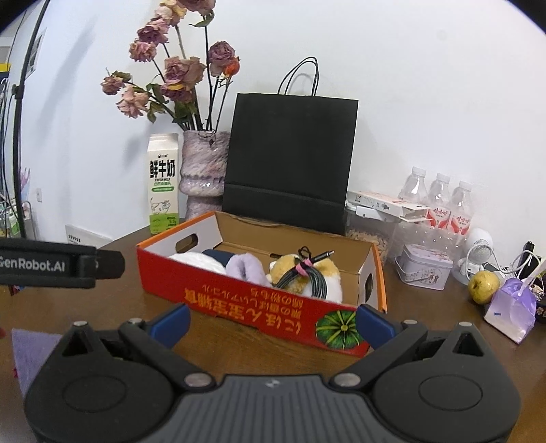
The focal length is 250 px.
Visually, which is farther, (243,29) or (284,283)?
(243,29)

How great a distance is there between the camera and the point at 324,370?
245 millimetres

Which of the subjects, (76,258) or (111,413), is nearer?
(111,413)

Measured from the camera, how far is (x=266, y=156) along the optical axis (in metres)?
0.477

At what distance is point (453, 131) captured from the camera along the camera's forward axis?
0.429 metres

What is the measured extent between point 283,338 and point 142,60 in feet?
2.070

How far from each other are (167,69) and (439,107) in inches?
22.83

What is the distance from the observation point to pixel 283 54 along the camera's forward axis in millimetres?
483

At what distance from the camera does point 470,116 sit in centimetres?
39.8

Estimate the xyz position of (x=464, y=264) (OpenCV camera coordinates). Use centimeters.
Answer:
(44.6, 4.5, 46.7)

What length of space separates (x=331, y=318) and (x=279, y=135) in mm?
356

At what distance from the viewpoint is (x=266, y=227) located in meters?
0.489

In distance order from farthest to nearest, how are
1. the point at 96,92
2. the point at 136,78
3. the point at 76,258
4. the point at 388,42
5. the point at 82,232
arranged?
the point at 82,232, the point at 96,92, the point at 136,78, the point at 388,42, the point at 76,258

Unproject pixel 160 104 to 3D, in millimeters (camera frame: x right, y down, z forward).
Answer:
(-254, -317, 463)

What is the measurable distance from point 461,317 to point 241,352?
377 mm

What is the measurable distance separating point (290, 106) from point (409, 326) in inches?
18.05

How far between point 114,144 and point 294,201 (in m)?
0.691

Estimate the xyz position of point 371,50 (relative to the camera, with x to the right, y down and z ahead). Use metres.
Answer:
(0.225, -0.449, 0.421)

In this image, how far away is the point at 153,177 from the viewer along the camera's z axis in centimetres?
50.0

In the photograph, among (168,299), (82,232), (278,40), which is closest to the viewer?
(168,299)

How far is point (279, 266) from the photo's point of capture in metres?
0.366

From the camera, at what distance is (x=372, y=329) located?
0.357 ft

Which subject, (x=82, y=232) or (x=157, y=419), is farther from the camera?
(x=82, y=232)
